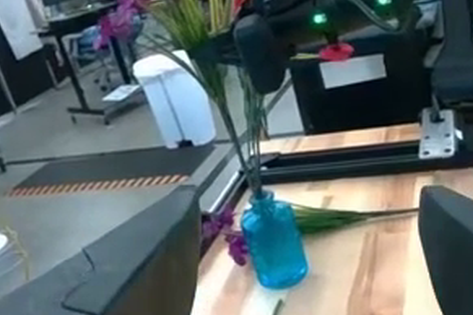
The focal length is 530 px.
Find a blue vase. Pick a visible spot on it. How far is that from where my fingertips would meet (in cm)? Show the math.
Where the fingertips would meet: at (313, 207), depth: about 11.0 cm
Blue vase: at (269, 218), depth: about 59.4 cm
Forward = object depth - fingertip depth = 59.4 - 11.0 = 48.4 cm
Right of the fingertips: about -0.5 cm
Down from the fingertips: about 9.7 cm
Straight-line distance = sqrt(forward^2 + right^2 + down^2) = sqrt(48.4^2 + (-0.5)^2 + 9.7^2) = 49.4 cm
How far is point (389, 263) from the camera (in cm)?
59.8
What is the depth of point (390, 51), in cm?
109.2
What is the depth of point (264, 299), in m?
0.596
